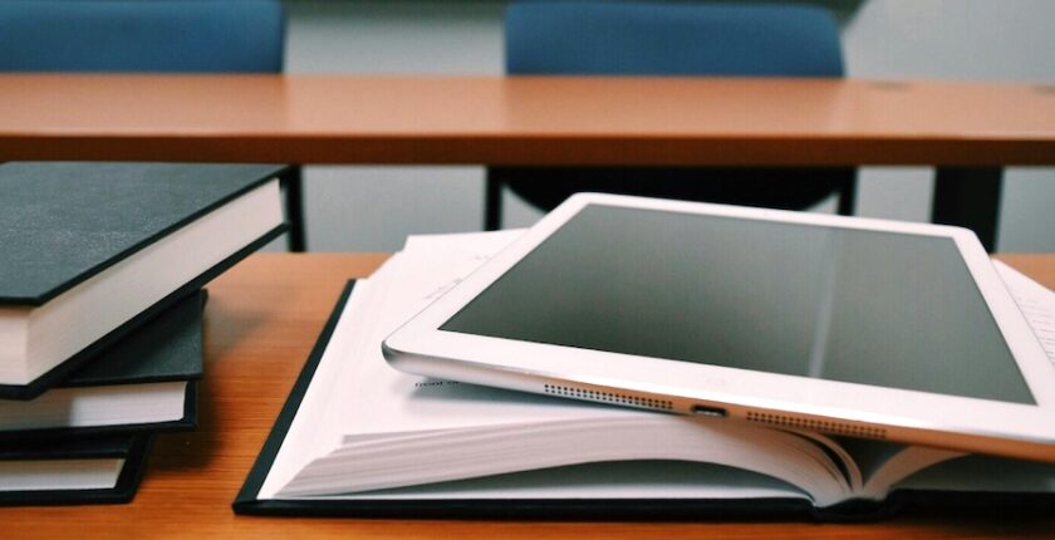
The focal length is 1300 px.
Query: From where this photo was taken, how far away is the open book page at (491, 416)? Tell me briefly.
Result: About 32.6 centimetres from the camera.
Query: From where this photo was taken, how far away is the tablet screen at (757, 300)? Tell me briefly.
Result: About 37.1 centimetres from the camera.
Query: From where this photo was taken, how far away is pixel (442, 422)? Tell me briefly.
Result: About 32.6 centimetres from the camera.
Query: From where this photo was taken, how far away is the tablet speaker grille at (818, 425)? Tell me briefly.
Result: About 31.1 centimetres from the camera.
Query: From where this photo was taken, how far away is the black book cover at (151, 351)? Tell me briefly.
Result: About 35.1 centimetres from the camera.
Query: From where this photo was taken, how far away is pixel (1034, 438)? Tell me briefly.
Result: About 30.1 centimetres from the camera.
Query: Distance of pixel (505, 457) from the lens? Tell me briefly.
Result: I'd estimate 32.8 centimetres.
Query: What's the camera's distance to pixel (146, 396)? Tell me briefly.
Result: I'd say 34.0 centimetres.
